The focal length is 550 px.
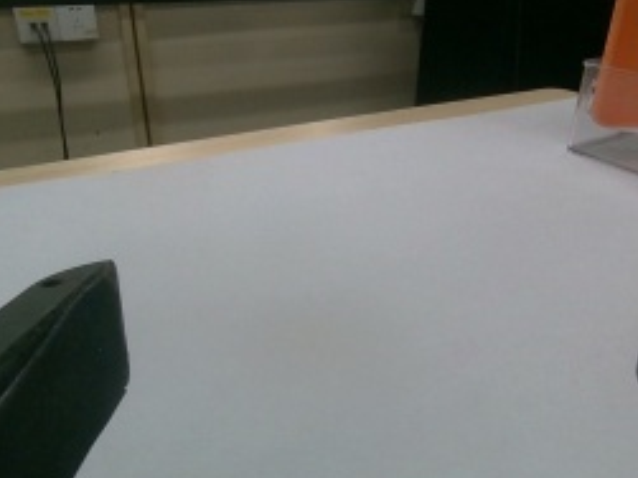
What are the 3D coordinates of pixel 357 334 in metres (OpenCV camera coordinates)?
(0.017, 0.043, 0.250)

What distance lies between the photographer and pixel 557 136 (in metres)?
0.50

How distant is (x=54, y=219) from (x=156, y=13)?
1220 mm

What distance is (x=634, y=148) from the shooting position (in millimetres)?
425

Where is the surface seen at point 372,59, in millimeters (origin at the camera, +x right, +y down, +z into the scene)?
(174, -581, 1798)

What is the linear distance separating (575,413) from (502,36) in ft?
4.72

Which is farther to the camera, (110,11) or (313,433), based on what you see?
(110,11)

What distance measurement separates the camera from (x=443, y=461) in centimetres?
18.9

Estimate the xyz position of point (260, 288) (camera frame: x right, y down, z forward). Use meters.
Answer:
(-0.029, 0.025, 0.280)

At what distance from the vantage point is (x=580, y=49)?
1281mm

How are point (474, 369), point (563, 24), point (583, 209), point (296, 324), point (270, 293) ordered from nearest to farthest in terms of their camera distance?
1. point (474, 369)
2. point (296, 324)
3. point (270, 293)
4. point (583, 209)
5. point (563, 24)

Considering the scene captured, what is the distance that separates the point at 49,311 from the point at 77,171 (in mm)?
426

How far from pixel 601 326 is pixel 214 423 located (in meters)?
0.18

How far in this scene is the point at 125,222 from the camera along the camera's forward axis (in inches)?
13.31

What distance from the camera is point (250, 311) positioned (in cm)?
26.2

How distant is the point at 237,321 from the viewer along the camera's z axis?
25.6 cm

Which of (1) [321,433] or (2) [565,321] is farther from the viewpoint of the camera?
(2) [565,321]

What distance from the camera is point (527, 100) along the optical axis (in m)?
0.69

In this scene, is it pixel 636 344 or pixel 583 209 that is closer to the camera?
pixel 636 344

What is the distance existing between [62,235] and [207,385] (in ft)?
0.53

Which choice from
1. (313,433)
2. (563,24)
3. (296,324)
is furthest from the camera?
(563,24)

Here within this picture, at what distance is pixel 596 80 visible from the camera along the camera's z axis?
431mm

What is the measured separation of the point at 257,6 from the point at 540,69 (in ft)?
2.54
